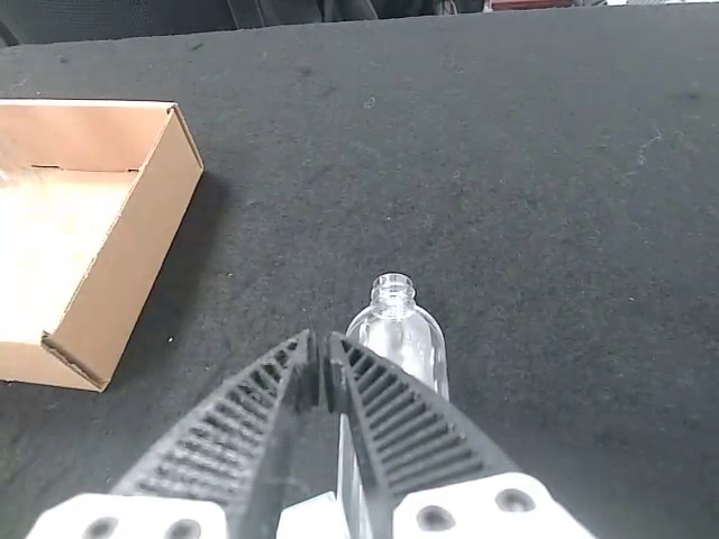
**Question:** I'm trying to tell which is farther from the camera, the uncapped bottle located at [394, 325] or the spot at pixel [258, 191].
**Answer:** The spot at pixel [258, 191].

**Question:** which one is more distant the spot at pixel [46, 161] or the spot at pixel [473, 348]
**Answer:** The spot at pixel [46, 161].

**Question:** Which is further into the scene, the spot at pixel [118, 421] or the spot at pixel [207, 235]?
**Answer:** The spot at pixel [207, 235].

**Question:** Is the spot at pixel [321, 52] out past 27 centimetres from the camera? (Y/N)
**Answer:** Y.

**Question:** If I'm looking through this camera, how far away is the spot at pixel [83, 469]?
**Answer:** About 22.6 centimetres.

**Question:** distance from the spot at pixel [83, 469] to the uncapped bottle located at [394, 325]?
**Answer:** About 15.3 centimetres.

